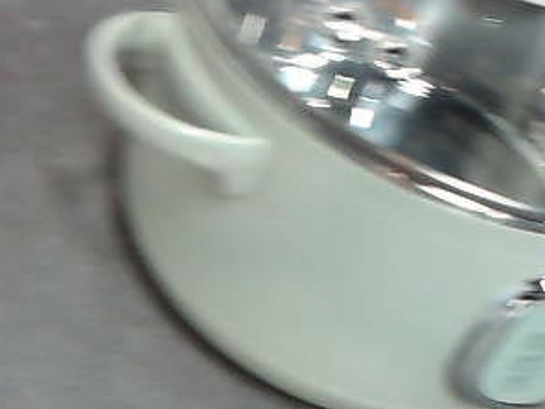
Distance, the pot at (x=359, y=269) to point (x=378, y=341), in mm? 32 millimetres
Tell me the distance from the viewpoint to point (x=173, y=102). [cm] 30.9 centimetres
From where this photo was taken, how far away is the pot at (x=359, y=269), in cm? 28.2 centimetres
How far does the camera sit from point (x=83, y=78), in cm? 48.9 centimetres
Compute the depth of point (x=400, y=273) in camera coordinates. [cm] 27.6 centimetres
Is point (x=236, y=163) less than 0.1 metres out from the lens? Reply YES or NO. NO
